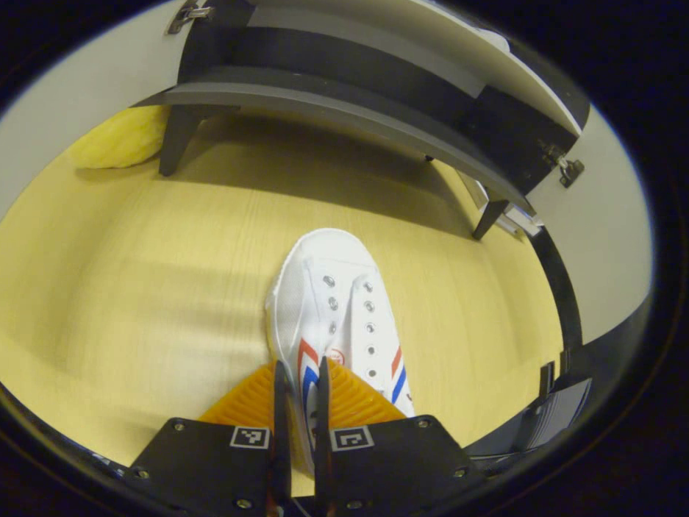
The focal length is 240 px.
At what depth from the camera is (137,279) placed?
0.428 feet

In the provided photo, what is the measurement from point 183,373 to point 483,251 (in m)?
0.419

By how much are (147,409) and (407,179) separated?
446 millimetres

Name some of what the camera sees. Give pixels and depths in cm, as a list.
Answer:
- white canvas shoe (339, 301): 15.4 cm
- pale wood-grain floor (126, 287): 12.3 cm

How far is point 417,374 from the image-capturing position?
18.3 centimetres

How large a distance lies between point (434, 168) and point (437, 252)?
0.898 feet

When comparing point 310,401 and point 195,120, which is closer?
point 310,401

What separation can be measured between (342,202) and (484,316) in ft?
0.801

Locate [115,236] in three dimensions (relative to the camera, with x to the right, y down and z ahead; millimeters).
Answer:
(-204, -24, 135)

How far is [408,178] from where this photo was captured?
0.362 metres

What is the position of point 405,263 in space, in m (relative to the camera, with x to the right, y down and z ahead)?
(0.066, 0.006, 0.248)

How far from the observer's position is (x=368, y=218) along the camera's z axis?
26.4cm

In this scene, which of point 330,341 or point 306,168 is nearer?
point 330,341

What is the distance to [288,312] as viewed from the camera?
142 millimetres

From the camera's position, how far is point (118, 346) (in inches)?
3.77

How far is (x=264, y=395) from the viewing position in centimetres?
9.1

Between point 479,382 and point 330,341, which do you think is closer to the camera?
point 330,341

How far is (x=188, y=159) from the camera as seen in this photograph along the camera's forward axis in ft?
0.697
